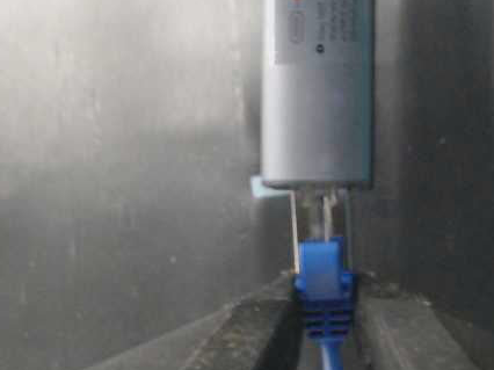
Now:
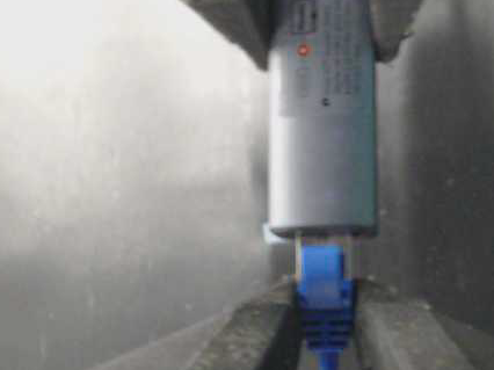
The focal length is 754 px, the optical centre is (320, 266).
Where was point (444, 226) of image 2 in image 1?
[435, 187]
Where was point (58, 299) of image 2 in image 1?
[38, 248]
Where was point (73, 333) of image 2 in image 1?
[54, 283]
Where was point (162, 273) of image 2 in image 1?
[147, 224]
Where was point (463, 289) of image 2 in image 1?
[451, 251]
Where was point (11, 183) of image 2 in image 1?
out of view
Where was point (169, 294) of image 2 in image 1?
[154, 246]
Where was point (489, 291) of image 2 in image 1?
[477, 254]
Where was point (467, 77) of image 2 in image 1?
[464, 32]
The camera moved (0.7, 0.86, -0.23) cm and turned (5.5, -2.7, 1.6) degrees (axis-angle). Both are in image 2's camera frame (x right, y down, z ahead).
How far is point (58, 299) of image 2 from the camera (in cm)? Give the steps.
In image 1: (38, 248)
Lens distortion: small
Corrected for the turn = (38, 248) rotated by (-5.5, 2.7, -1.6) degrees = (78, 327)
Disparity in y = 327 - 299 = 28 px
Pixels from centre = 327 - 266 = 61 px
Depth = (focal length × move down - pixels from centre × move ahead) / disparity = (754 × 0.86 - 61 × (-0.23)) / 28 = (648.44 - (-14.03)) / 28 = 662.47 / 28 = 23.7 cm
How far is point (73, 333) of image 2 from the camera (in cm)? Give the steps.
In image 1: (54, 283)
Lens distortion: small
Corrected for the turn = (54, 283) rotated by (-5.5, 2.7, -1.6) degrees = (93, 362)
Disparity in y = 362 - 333 = 29 px
Pixels from centre = 362 - 266 = 96 px
Depth = (focal length × move down - pixels from centre × move ahead) / disparity = (754 × 0.86 - 96 × (-0.23)) / 29 = (648.44 - (-22.08)) / 29 = 670.52 / 29 = 23.1 cm
